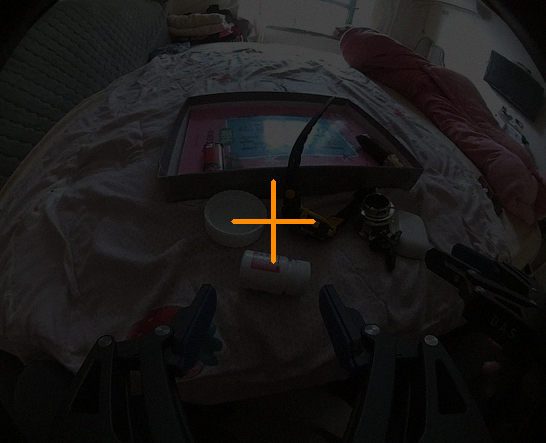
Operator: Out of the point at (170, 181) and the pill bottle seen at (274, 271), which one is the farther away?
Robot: the point at (170, 181)
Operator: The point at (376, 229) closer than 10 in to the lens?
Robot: yep
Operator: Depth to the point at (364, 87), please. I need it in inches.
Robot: about 20.9 in
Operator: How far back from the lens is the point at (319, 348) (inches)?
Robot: about 5.3 in
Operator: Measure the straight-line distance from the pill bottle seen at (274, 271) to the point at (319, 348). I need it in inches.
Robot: about 2.7 in
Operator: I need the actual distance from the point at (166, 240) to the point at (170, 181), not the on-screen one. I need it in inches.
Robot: about 2.0 in
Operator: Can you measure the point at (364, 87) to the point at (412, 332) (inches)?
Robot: about 28.6 in
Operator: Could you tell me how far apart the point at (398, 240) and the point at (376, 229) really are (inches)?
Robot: about 1.0 in
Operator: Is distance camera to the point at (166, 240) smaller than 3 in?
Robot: nope
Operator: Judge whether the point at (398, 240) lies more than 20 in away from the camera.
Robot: nope
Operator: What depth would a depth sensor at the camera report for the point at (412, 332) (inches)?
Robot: about 5.8 in
